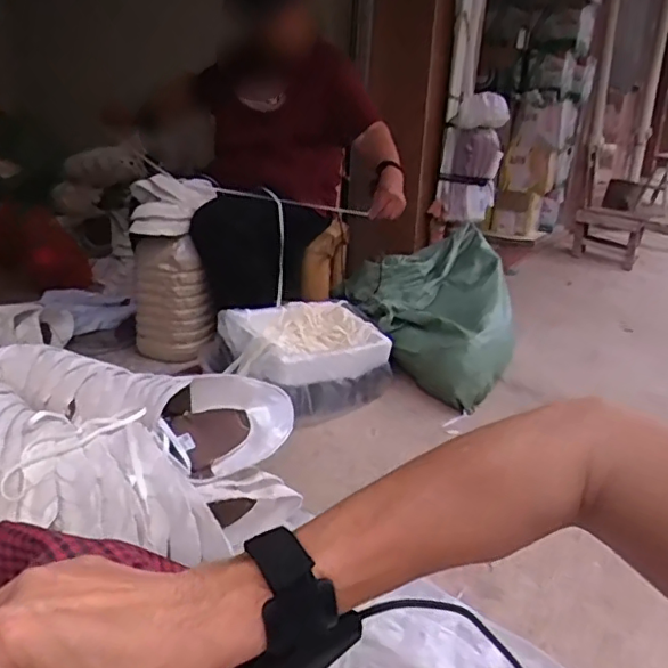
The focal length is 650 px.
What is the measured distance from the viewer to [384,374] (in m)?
1.546

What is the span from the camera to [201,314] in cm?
156.8

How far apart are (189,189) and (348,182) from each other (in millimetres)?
526

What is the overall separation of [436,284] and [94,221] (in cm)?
124.2

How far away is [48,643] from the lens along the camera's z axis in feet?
0.906

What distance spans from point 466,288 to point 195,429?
105.5 cm

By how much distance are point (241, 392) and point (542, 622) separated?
23.39 inches

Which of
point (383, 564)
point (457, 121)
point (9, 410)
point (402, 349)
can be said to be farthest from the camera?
point (457, 121)

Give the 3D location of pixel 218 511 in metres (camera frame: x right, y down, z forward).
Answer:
(-0.174, 0.267, 0.974)

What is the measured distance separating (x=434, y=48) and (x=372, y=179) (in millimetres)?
472

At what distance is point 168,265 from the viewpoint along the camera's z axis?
4.957 ft

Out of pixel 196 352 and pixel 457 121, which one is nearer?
pixel 196 352

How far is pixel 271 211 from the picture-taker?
62.18 inches

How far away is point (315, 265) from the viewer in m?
1.762

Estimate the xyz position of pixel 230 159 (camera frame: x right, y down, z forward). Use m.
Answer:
(-0.284, -0.482, 1.782)

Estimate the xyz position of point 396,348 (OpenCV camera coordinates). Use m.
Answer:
(0.155, 0.035, 1.613)

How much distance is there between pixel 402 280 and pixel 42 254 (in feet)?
3.752

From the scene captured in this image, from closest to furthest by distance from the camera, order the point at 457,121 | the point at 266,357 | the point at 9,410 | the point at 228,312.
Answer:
the point at 9,410, the point at 266,357, the point at 228,312, the point at 457,121

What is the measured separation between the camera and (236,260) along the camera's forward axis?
1.611 metres

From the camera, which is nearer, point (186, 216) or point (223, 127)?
point (186, 216)

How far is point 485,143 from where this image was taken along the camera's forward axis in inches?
79.54

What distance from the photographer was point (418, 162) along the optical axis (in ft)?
6.431

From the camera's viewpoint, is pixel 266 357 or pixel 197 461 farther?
pixel 266 357
